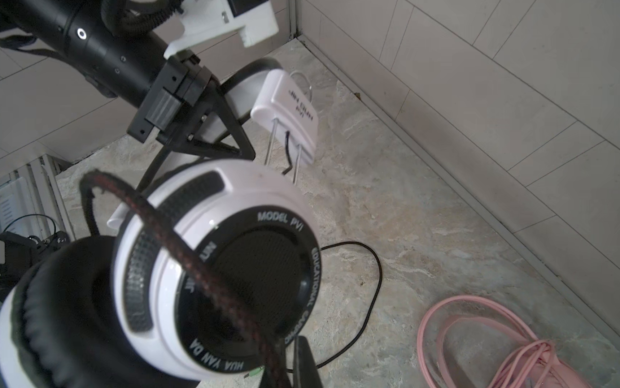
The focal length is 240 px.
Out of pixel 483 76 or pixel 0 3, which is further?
pixel 483 76

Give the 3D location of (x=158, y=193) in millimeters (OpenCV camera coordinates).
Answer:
(-56, 0, 85)

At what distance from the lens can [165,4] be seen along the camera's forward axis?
0.177 metres

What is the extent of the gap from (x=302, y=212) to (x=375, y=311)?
39.7 centimetres

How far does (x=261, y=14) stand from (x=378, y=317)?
43.9cm

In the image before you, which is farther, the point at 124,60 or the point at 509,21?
the point at 509,21

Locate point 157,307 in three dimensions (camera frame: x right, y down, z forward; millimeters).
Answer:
(-52, 36, 76)

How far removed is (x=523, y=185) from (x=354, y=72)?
0.434 metres

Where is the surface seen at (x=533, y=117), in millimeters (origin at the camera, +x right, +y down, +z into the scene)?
(334, -105, 407)

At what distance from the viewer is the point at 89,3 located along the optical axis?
0.158 meters

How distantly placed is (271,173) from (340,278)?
0.388 m

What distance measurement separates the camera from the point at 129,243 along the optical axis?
7.9 cm

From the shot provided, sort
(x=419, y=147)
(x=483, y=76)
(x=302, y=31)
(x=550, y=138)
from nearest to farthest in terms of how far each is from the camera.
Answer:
(x=550, y=138) < (x=483, y=76) < (x=419, y=147) < (x=302, y=31)

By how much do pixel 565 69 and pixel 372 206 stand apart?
31.0cm

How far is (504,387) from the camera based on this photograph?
34.5 cm

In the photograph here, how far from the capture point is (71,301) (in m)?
0.089

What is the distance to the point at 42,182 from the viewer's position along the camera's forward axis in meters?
0.518

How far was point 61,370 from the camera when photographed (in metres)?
0.076

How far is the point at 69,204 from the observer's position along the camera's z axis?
501 mm

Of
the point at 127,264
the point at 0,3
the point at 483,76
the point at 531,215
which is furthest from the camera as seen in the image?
the point at 531,215

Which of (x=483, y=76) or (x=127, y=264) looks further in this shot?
(x=483, y=76)

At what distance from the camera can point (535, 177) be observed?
17.56 inches

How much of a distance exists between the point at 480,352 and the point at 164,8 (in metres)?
0.591
